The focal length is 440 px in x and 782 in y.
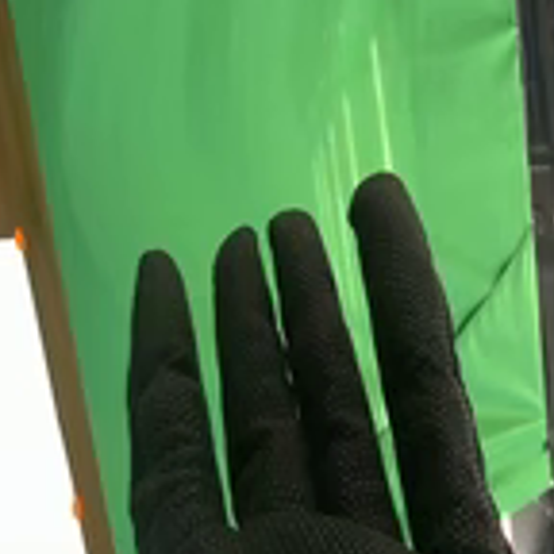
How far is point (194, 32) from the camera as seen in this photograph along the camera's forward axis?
1333 mm

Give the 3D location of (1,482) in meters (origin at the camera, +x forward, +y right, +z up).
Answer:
(0.355, -0.211, -0.090)

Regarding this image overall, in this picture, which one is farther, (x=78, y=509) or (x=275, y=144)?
(x=275, y=144)

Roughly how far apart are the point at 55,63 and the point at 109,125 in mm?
163

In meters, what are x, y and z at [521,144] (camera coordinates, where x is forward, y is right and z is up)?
(1.402, 0.827, 0.255)

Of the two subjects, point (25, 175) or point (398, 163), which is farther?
point (398, 163)

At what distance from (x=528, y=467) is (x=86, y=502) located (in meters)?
1.47

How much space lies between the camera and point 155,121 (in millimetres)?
1351

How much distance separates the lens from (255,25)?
53.01 inches

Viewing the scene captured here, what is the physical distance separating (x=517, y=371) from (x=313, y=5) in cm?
96.5

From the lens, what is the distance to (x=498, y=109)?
140.8 centimetres

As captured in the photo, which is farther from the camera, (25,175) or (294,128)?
(294,128)

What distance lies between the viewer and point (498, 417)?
4.615 feet

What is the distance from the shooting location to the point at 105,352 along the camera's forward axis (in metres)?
1.38

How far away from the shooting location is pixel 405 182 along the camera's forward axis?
141.7 cm

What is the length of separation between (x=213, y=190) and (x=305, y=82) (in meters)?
0.34

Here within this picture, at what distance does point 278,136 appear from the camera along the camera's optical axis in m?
1.39

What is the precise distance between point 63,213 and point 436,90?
1.18 meters

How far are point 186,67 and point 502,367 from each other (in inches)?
45.54

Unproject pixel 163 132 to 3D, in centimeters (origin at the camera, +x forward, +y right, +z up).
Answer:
(135.7, -33.2, 23.9)

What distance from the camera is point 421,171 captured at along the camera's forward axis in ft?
4.65
